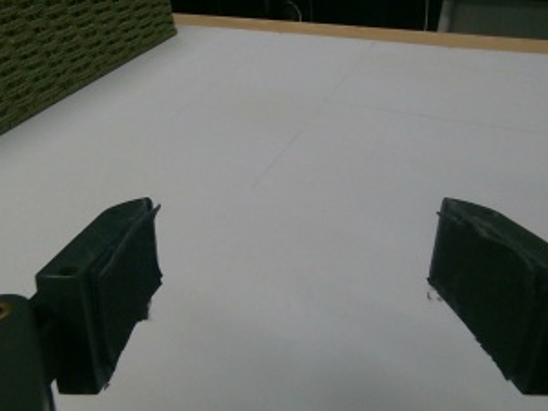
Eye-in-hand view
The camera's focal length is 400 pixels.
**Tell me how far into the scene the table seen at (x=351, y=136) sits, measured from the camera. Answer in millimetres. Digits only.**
310

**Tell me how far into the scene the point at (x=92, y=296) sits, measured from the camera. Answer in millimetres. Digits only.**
68

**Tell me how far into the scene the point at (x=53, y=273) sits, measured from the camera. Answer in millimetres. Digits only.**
66

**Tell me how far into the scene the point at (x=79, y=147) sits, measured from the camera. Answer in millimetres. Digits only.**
330

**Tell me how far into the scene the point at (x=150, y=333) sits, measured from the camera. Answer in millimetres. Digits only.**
193

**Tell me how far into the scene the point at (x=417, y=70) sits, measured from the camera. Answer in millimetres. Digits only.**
386

